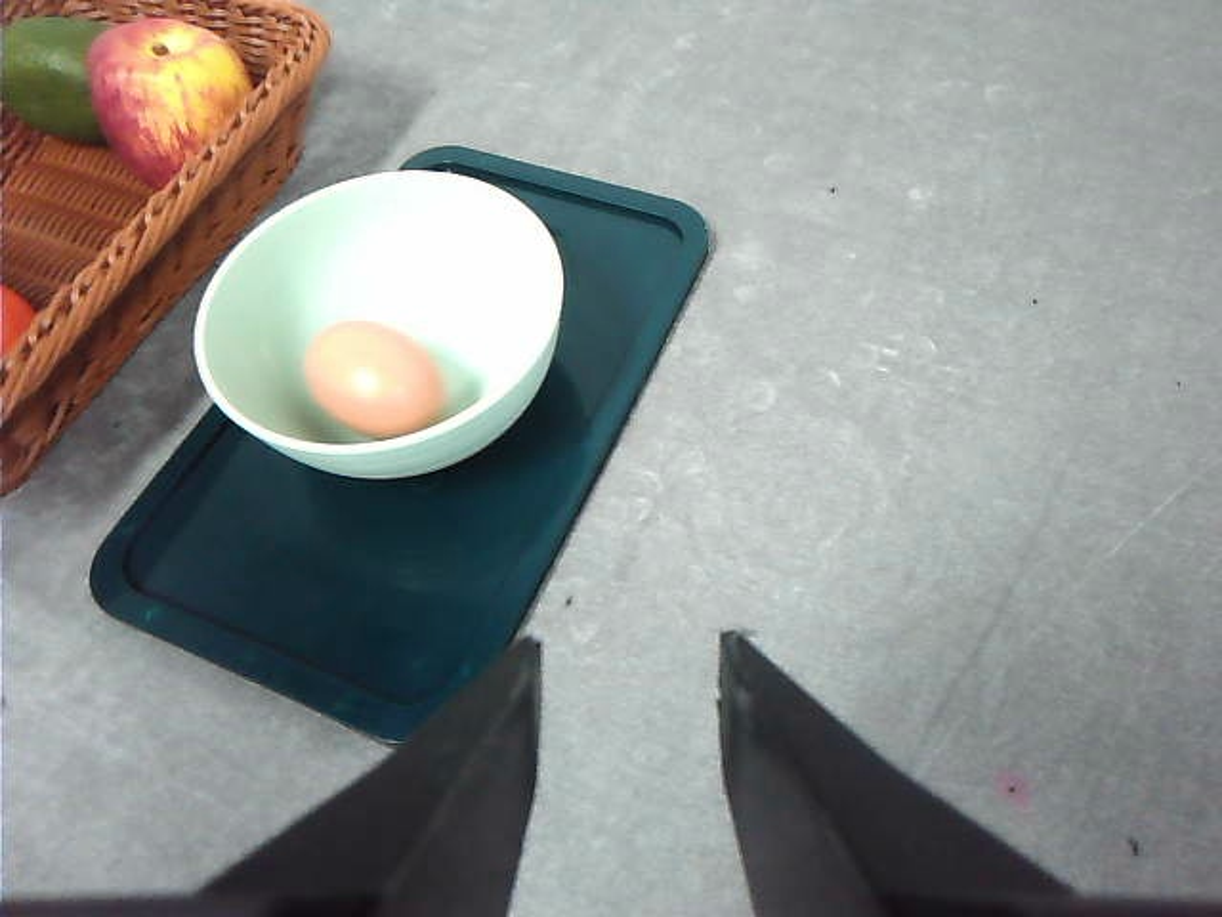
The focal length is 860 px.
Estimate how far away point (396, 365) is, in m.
0.324
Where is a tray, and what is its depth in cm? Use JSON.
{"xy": [480, 554], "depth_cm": 32.5}
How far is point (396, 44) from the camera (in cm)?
50.2
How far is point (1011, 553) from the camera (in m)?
0.316
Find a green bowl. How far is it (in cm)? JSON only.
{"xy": [392, 287], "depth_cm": 36.4}
